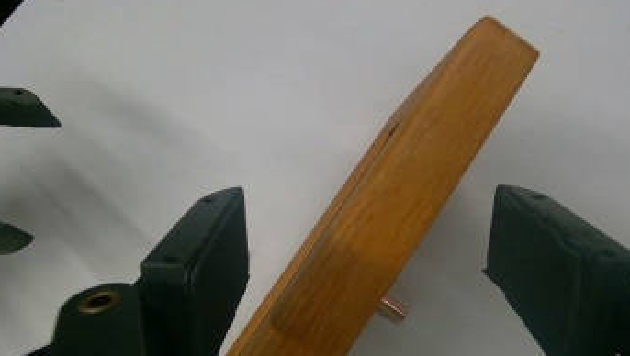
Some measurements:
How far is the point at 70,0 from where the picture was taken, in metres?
0.380 metres

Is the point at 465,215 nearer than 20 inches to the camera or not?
yes

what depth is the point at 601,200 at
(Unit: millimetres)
188 millimetres

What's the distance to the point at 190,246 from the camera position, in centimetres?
7.2 centimetres

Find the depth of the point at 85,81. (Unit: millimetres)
336 millimetres

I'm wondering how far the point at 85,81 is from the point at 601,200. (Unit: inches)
14.6 inches

